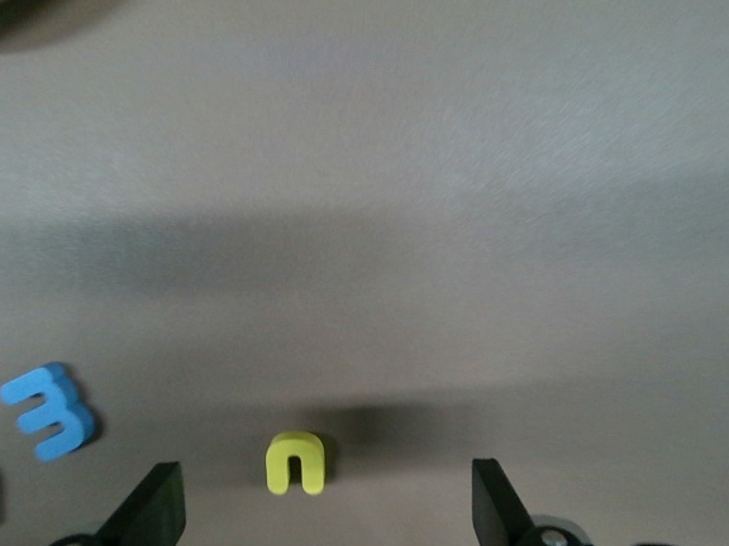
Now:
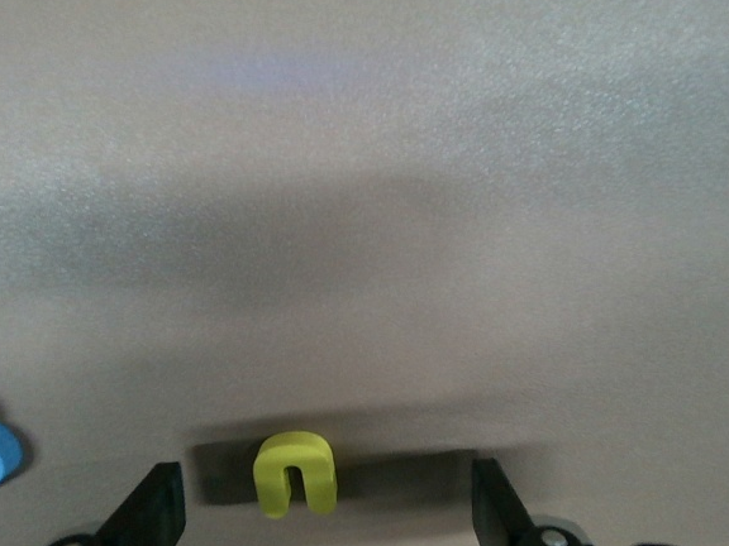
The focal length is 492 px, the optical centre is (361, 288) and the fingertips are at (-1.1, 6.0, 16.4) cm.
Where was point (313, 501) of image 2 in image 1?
[307, 484]
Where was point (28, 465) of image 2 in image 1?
[98, 436]
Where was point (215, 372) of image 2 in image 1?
[243, 369]
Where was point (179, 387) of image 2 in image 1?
[219, 383]
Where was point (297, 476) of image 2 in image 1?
[297, 463]
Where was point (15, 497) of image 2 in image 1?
[85, 460]
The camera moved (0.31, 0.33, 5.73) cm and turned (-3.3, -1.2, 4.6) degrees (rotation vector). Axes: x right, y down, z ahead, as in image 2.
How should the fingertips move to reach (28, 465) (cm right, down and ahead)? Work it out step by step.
In image 1: (98, 436)
Lens distortion: small
Corrected for the turn = (98, 436) rotated by (3.3, 1.2, -4.6) degrees = (126, 424)
Disparity in x = 126 - 28 = 98 px
Pixels from centre = 126 - 361 = -235 px
Depth = (focal length × move right - pixels from centre × move ahead) / disparity = (492 × 0.31 - (-235) × 5.73) / 98 = (152.52 - (-1346.55)) / 98 = 1499.07 / 98 = 15.3 cm
Right of the camera ≈ -10.5 cm
Down from the camera ≈ 5.6 cm
Offset = (right, down, depth) - fingertips = (-10.5, 5.6, 15.3) - (-1.1, 6.0, 16.4) = (-9.4, -0.4, -1.1) cm
Would closing now pinch that exact spot? no
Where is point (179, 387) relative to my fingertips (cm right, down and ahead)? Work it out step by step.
In image 1: (219, 383)
Lens distortion: small
Corrected for the turn = (219, 383) rotated by (3.3, 1.2, -4.6) degrees = (238, 364)
Disparity in x = 238 - 179 = 59 px
Pixels from centre = 238 - 361 = -123 px
Depth = (focal length × move right - pixels from centre × move ahead) / disparity = (492 × 0.31 - (-123) × 5.73) / 59 = (152.52 - (-704.79)) / 59 = 857.31 / 59 = 14.5 cm
Right of the camera = (x - centre x) × depth / focal length = (179 - 361) × 14.5 / 492 = -5.4 cm
Down from the camera = (y - centre y) × depth / focal length = (387 - 288) × 14.5 / 492 = 2.9 cm
Offset = (right, down, depth) - fingertips = (-5.4, 2.9, 14.5) - (-1.1, 6.0, 16.4) = (-4.3, -3.1, -1.9) cm
Would closing now pinch that exact spot? no
